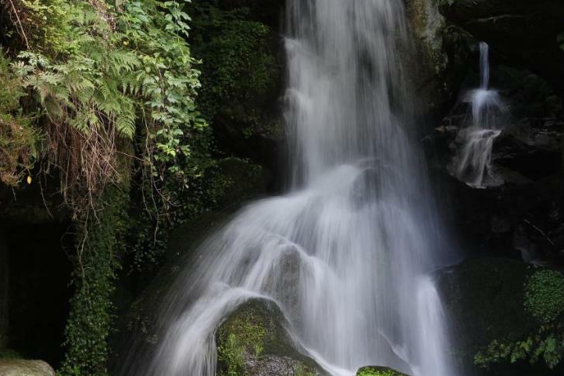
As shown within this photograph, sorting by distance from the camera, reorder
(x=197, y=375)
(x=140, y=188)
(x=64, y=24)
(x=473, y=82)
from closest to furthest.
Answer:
(x=64, y=24)
(x=197, y=375)
(x=140, y=188)
(x=473, y=82)

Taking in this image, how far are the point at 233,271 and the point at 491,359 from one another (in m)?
3.61

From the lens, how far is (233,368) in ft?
29.1

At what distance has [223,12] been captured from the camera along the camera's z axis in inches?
554

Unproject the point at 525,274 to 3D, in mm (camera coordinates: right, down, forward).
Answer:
(3358, 1199, 11401)

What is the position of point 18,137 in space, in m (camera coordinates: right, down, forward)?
(-2.24, -0.42, 6.90)

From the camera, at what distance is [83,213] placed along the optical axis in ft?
30.4

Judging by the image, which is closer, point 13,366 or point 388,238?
point 13,366

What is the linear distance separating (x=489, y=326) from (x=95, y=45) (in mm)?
6478

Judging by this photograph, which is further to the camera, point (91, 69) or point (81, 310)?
point (81, 310)

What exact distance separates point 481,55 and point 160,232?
662 cm

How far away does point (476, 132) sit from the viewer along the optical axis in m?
13.8

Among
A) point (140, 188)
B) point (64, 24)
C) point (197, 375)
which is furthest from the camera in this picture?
point (140, 188)

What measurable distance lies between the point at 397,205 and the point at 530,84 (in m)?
3.36

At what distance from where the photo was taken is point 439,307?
1141 centimetres

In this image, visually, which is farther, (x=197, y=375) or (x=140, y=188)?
(x=140, y=188)

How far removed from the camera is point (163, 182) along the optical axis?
38.7 ft

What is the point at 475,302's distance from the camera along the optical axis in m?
11.3

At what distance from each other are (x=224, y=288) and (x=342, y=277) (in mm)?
1771

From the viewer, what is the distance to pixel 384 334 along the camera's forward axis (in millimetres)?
10933

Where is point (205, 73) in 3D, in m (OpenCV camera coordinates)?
(-1.25, -1.88, 13.43)

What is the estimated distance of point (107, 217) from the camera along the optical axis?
33.4ft

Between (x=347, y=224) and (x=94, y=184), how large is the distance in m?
4.99
